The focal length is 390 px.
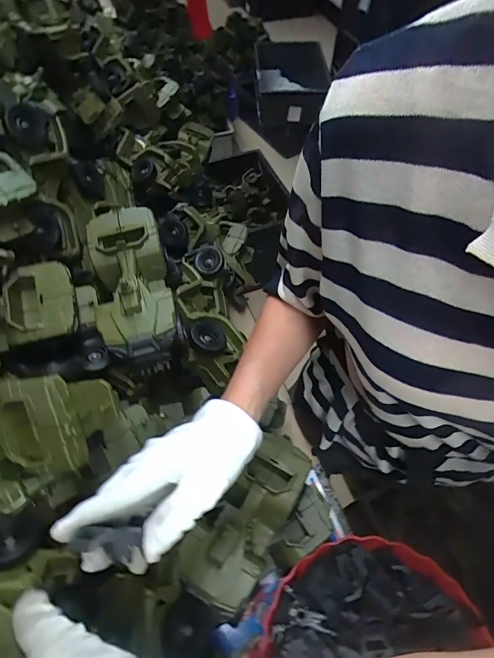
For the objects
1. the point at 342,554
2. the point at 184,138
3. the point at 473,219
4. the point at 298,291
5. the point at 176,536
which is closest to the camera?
the point at 473,219

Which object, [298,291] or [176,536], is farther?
[298,291]

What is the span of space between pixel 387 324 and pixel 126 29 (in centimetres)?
111.5

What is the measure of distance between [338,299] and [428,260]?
0.280 feet

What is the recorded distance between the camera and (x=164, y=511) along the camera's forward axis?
0.269 metres

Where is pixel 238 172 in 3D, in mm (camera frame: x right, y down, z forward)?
(-32, -611, 1502)

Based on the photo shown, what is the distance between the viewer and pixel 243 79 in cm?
199.0

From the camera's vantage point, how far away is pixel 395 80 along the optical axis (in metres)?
0.190

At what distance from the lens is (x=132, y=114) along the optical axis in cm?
74.7

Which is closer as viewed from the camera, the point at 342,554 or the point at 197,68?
the point at 342,554

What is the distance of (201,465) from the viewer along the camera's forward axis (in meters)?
0.293

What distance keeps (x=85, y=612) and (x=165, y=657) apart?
8.8 centimetres

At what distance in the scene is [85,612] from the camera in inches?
13.25

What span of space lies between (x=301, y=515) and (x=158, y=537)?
0.810 feet

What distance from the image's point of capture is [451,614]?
1.404 ft

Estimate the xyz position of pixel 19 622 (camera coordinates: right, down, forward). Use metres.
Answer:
(-0.159, 0.205, 0.270)

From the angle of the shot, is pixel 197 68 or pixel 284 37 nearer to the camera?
pixel 197 68

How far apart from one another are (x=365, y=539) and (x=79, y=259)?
0.491m

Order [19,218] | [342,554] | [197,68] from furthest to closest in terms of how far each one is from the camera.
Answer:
[197,68] > [342,554] > [19,218]

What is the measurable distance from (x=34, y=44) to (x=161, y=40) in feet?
4.656

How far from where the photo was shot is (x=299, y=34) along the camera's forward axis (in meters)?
2.032

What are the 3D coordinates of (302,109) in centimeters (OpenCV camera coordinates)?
(26.4, -103.6, 181.9)

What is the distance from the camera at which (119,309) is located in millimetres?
389
